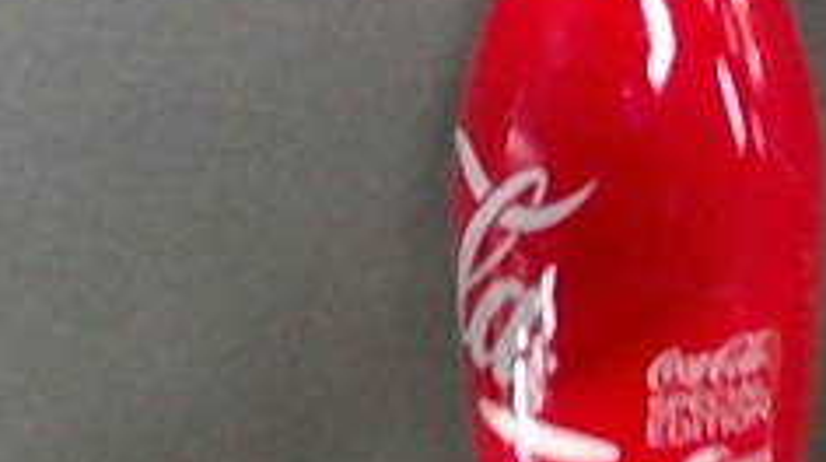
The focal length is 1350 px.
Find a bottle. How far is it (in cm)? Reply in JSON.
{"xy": [642, 159], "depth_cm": 16.4}
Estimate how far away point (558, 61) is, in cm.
16.6
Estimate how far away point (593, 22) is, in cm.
16.4
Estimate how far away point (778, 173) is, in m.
0.172
